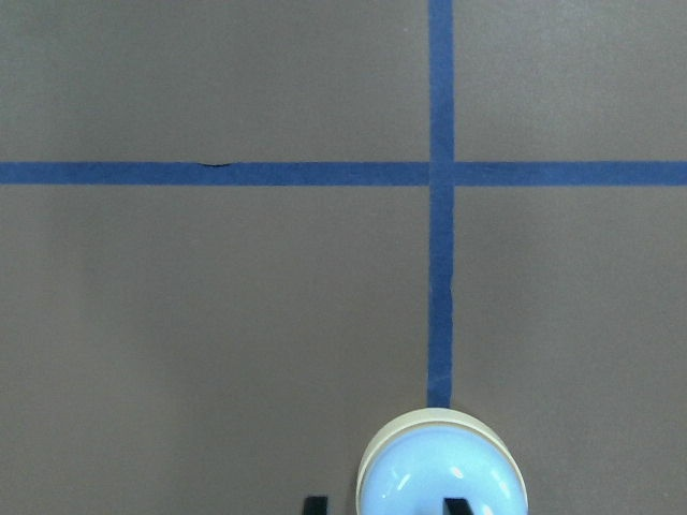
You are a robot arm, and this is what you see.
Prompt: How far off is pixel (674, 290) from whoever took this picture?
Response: 193 mm

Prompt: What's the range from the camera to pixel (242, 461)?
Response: 208 mm

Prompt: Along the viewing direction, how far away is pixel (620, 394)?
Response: 194 mm

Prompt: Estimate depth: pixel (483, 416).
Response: 199 mm

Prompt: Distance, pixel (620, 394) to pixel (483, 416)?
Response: 54 mm

